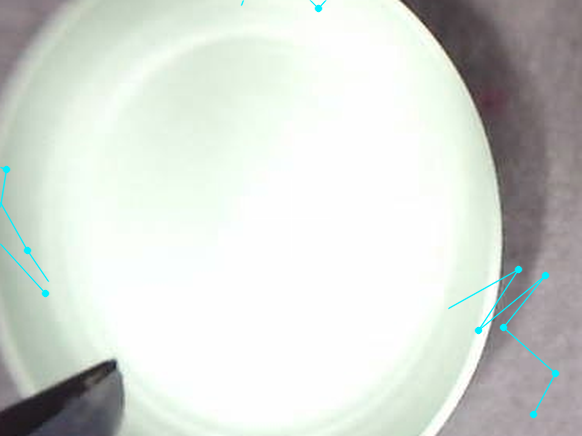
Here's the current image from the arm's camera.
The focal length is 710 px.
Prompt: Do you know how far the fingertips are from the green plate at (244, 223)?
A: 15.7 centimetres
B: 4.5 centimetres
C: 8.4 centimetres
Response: A: 15.7 centimetres

